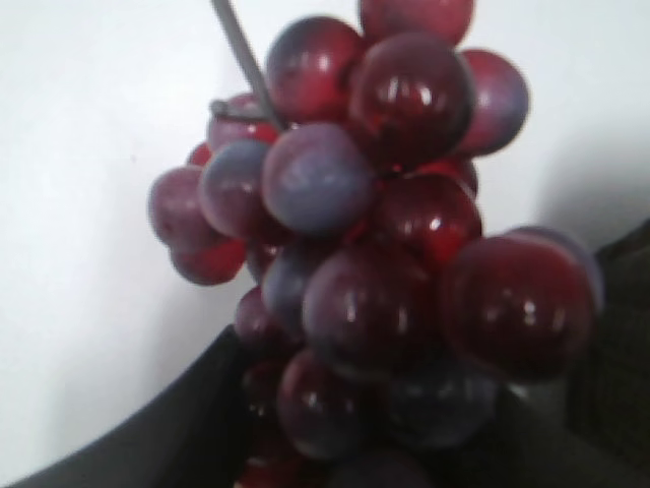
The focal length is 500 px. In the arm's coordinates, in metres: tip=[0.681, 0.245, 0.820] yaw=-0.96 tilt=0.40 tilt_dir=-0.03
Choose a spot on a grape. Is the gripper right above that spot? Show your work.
Grape: at (312, 60)
Going straight down, the gripper lands at: (337, 364)
Offset right in the picture ≈ -0.013 m
Offset up in the picture ≈ 0.062 m
Picture right, in the arm's axes = (cos(yaw), sin(yaw)) = (cos(-0.96), sin(-0.96)) = (0.574, -0.819)
Picture up, in the arm's axes = (-sin(yaw), cos(yaw)) = (0.819, 0.574)
Move = offset right · picture right + offset up · picture up = -0.013 · (0.574, -0.819) + 0.062 · (0.819, 0.574) = (0.043, 0.046) m
New position = tip + move = (0.681, 0.245) + (0.043, 0.046) = (0.724, 0.291) m
Distance to move = √(0.043² + 0.046²) = 0.063 m
Lined up (within 0.02 m)? 0.063 ≥ 0.02, so no
